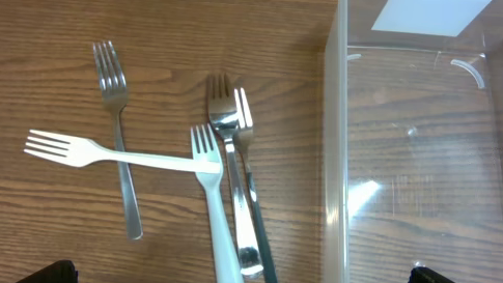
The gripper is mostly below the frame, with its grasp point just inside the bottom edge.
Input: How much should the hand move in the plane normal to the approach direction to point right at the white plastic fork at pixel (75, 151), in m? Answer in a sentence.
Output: It's 0.153 m to the left and 0.056 m down in the gripper's frame.
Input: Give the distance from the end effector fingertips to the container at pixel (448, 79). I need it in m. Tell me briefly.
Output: Something like 0.327 m.
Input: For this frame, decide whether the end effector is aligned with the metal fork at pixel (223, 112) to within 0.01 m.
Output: No.
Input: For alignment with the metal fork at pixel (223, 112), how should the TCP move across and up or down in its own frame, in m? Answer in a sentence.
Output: The in-plane displacement from the gripper axis to the metal fork at pixel (223, 112) amounts to 0.018 m to the left and 0.025 m down.
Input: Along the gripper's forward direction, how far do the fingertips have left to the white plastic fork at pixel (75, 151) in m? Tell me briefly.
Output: Around 0.206 m forward.
